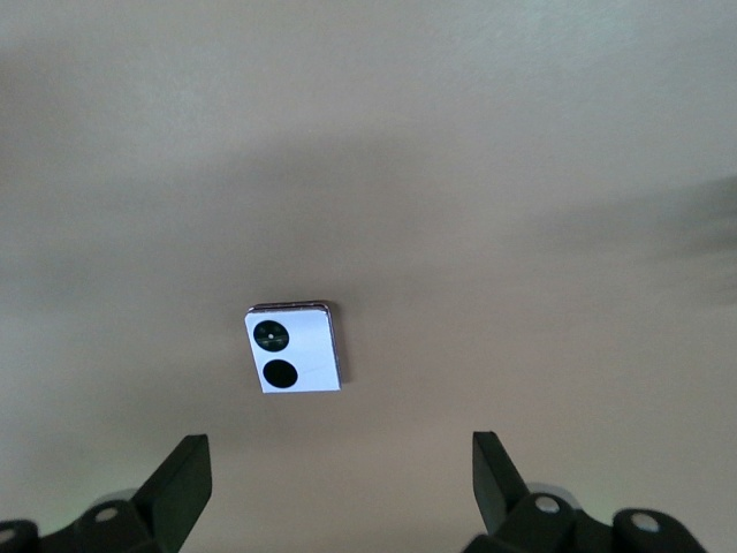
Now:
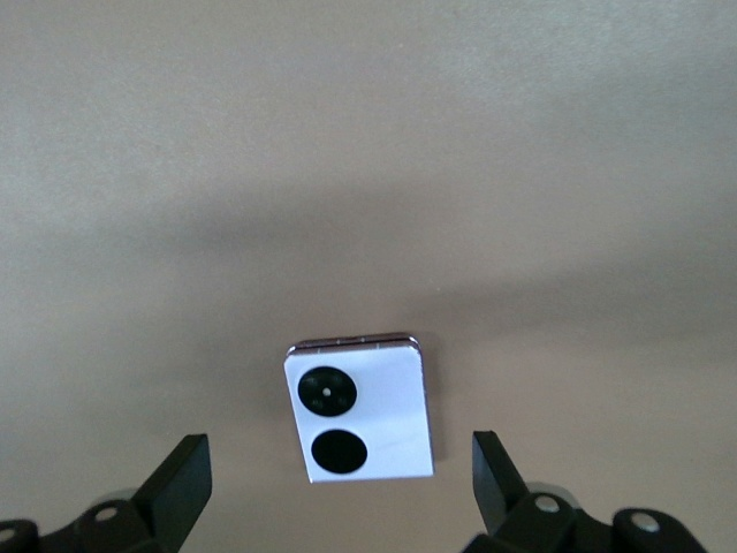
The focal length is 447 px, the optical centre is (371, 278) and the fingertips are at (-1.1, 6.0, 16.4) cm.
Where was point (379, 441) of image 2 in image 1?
[305, 368]
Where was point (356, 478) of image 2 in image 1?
[291, 391]
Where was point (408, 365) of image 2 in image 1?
[319, 322]
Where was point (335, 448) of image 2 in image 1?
[278, 371]
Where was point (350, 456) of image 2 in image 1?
[287, 377]
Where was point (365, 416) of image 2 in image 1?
[295, 352]
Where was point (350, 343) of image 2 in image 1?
[286, 307]
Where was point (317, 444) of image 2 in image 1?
[266, 368]
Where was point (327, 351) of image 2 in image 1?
[271, 311]
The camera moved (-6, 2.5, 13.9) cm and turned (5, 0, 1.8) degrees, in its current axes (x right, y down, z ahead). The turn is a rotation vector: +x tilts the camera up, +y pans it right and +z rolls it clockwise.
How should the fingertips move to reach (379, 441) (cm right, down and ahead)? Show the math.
Same point in image 1: (305, 368)
Lens distortion: small
Corrected for the turn = (305, 368) rotated by (-5, 0, -1.8) degrees = (307, 412)
Shift in x = 307 - 379 = -72 px
Pixels from centre = 307 - 371 = -64 px
Depth = (focal length * move right - pixels from centre * move ahead) / shift = (447 * (-6) - (-64) * 13.9) / (-72) = (-2682 - (-889.6)) / (-72) = -1792.4 / (-72) = 24.9 cm
Right of the camera = (x - centre x) * depth / focal length = (379 - 371) * 24.9 / 447 = 0.4 cm
Down from the camera = (y - centre y) * depth / focal length = (441 - 278) * 24.9 / 447 = 9.1 cm
Offset = (right, down, depth) - fingertips = (0.4, 9.1, 24.9) - (-1.1, 6.0, 16.4) = (1.5, 3.1, 8.5) cm
Is that point where the fingertips would close? no
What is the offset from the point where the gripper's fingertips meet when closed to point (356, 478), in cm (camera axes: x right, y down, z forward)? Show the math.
Same point in image 1: (291, 391)
Lens distortion: small
Corrected for the turn = (291, 391) rotated by (-5, 0, -1.8) degrees = (293, 436)
Shift in x = 293 - 356 = -63 px
Pixels from centre = 293 - 371 = -78 px
Depth = (focal length * move right - pixels from centre * move ahead) / shift = (447 * (-6) - (-78) * 13.9) / (-63) = (-2682 - (-1084.2)) / (-63) = -1597.8 / (-63) = 25.4 cm
Right of the camera = (x - centre x) * depth / focal length = (356 - 371) * 25.4 / 447 = -0.9 cm
Down from the camera = (y - centre y) * depth / focal length = (478 - 278) * 25.4 / 447 = 11.4 cm
Offset = (right, down, depth) - fingertips = (-0.9, 11.4, 25.4) - (-1.1, 6.0, 16.4) = (0.2, 5.4, 9.0) cm
Is that point where the fingertips would close? no
